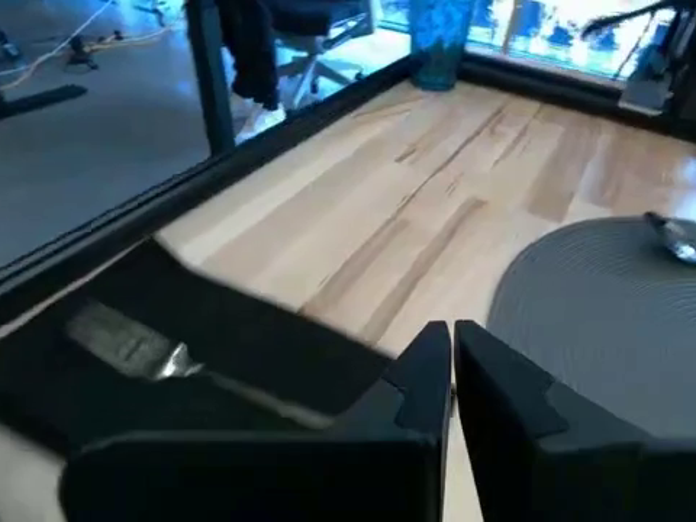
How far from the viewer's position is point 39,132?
2.226m

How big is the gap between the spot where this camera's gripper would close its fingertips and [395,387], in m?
0.040

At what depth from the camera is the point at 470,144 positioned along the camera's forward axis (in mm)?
514

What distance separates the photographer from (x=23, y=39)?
9.768 ft

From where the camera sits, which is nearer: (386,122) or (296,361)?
(296,361)

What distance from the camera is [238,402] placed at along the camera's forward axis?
9.76 inches

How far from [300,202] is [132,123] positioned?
7.324 feet

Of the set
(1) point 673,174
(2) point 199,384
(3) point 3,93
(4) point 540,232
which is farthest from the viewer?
(3) point 3,93

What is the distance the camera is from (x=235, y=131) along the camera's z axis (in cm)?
155.9

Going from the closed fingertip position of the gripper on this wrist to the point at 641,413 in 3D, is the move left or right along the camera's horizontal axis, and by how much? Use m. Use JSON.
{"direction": "right", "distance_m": 0.150}

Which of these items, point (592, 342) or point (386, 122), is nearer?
point (592, 342)

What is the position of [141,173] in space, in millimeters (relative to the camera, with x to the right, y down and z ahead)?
(-833, -356, 2004)

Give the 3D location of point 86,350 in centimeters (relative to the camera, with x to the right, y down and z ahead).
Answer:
(-14.6, 5.0, 27.8)

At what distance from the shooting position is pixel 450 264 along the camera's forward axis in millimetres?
355

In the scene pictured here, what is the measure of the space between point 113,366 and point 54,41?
3.453 metres

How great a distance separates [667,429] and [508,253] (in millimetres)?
167

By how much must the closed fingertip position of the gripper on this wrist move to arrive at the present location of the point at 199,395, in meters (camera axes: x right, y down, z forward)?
(-0.098, 0.049, 0.144)

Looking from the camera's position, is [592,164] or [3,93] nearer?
[592,164]

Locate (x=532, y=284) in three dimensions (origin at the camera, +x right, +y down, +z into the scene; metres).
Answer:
(0.139, 0.018, 0.339)

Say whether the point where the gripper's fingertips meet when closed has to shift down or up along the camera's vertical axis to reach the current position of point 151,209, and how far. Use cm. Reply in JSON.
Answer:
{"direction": "up", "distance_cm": 6.0}

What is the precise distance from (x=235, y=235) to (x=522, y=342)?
0.743 feet

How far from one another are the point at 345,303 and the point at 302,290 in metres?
0.032

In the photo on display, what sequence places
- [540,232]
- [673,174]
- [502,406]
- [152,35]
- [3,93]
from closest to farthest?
1. [502,406]
2. [540,232]
3. [673,174]
4. [3,93]
5. [152,35]

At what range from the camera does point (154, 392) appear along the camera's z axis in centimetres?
25.6

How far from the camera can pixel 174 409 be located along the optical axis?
24.8 cm

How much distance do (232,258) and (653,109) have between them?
54.7 cm

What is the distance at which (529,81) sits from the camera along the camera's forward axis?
0.624m
